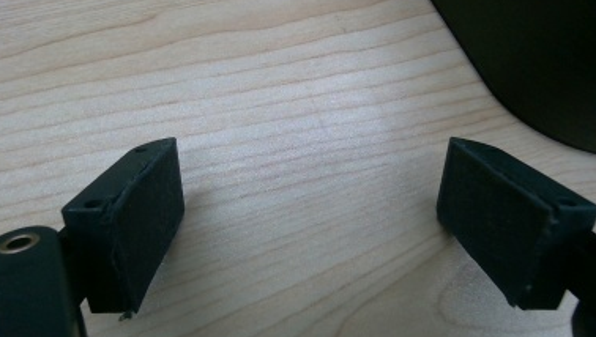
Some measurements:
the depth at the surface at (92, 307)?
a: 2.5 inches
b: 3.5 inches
a
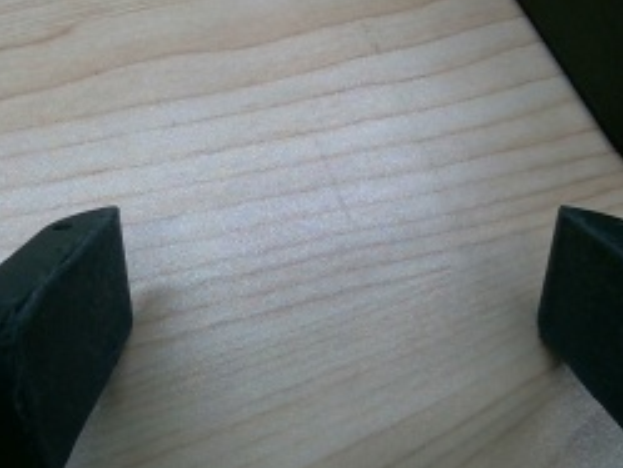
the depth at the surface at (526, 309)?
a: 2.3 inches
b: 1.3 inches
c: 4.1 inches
c
